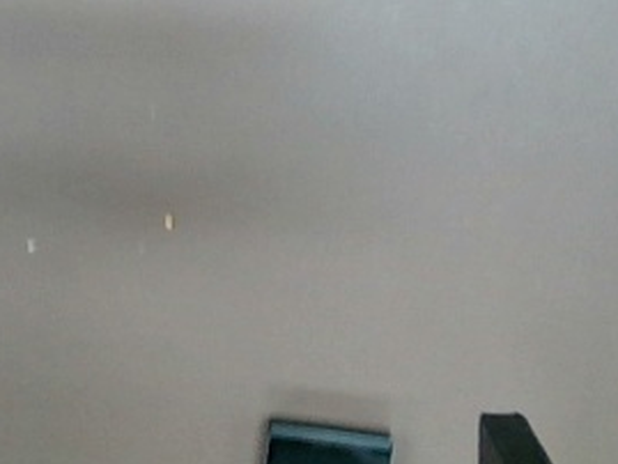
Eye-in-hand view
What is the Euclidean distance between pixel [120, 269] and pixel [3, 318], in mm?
Estimated: 75 mm.

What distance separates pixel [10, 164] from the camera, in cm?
Approximately 49.8 cm.

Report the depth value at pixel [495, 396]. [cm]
Depth: 53.5 cm.

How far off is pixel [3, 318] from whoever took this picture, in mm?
Estimated at 522 mm.

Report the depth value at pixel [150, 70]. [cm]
48.5 cm from the camera.

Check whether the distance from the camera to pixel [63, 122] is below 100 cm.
Yes

